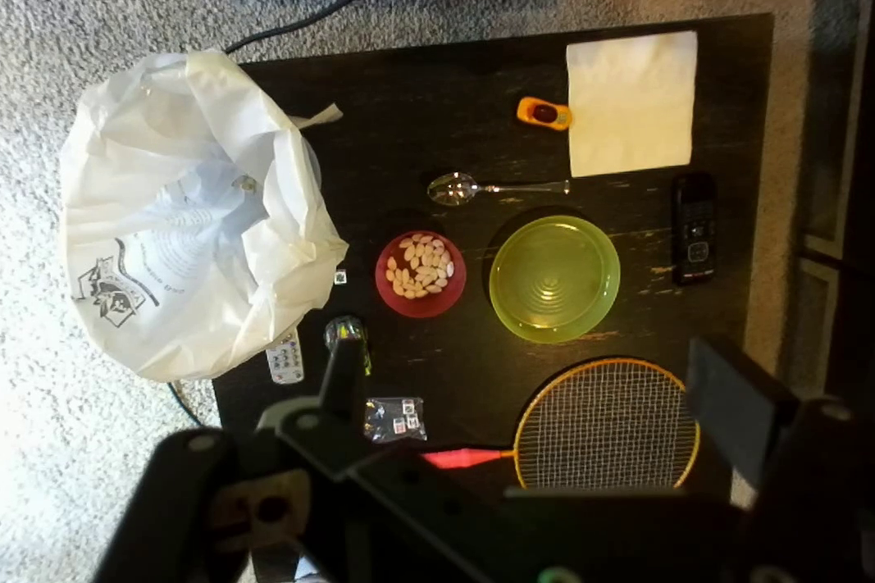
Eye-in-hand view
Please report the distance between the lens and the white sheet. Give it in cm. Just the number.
78.1
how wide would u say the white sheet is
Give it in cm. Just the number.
16.2
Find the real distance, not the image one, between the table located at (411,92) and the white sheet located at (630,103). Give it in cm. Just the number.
28.5
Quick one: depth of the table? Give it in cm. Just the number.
76.9
